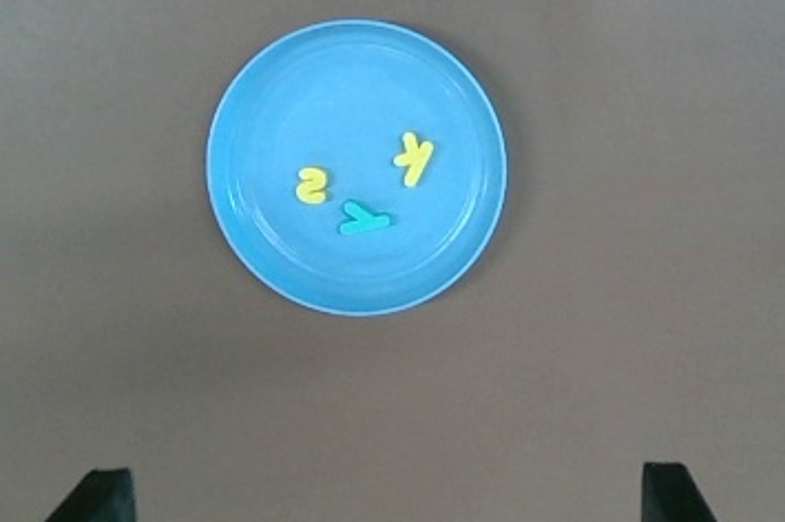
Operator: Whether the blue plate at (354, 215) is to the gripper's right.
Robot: no
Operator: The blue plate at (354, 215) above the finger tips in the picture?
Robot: yes
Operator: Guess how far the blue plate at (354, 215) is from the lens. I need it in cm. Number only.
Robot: 58.4
